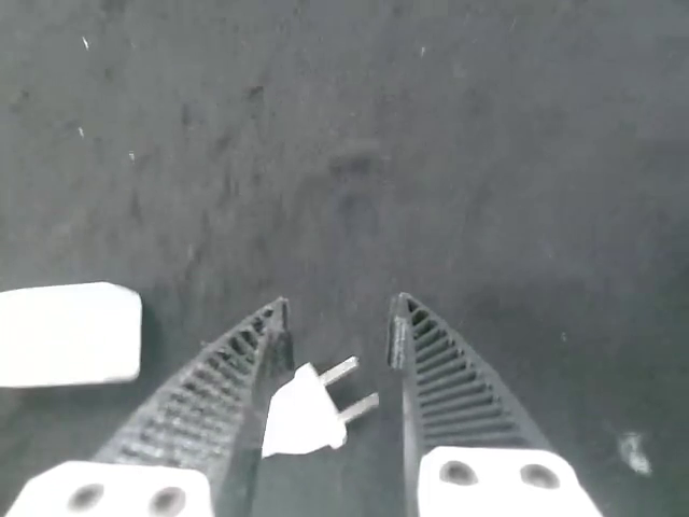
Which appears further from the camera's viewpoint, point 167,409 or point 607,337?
point 607,337

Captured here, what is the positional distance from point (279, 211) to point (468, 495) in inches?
4.98

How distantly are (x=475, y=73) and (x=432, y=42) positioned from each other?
2.2 cm

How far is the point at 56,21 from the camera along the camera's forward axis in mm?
221

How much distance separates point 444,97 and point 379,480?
137 mm

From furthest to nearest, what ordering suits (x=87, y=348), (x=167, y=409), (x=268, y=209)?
1. (x=268, y=209)
2. (x=87, y=348)
3. (x=167, y=409)

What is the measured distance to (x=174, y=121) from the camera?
197 mm

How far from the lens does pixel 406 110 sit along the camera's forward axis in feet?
0.612

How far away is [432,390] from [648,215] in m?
0.114

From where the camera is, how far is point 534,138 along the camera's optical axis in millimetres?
177

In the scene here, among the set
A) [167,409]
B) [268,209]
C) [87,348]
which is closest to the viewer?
[167,409]

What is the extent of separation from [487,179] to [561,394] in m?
0.075

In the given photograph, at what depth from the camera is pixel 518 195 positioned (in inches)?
6.76

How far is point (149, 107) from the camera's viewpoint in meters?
0.201

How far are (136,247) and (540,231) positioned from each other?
14.5 centimetres

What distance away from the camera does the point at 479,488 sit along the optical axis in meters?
0.073

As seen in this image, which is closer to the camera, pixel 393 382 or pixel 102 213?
pixel 393 382

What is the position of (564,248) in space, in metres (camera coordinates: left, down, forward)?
(-0.076, -0.001, 0.165)

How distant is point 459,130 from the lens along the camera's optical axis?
0.596ft

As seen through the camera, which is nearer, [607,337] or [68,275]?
[607,337]

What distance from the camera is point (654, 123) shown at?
0.174 meters

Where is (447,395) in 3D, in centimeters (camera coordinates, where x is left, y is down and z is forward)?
(-2.1, 2.8, 9.6)

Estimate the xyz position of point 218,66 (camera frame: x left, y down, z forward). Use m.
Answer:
(0.050, -0.077, 0.203)
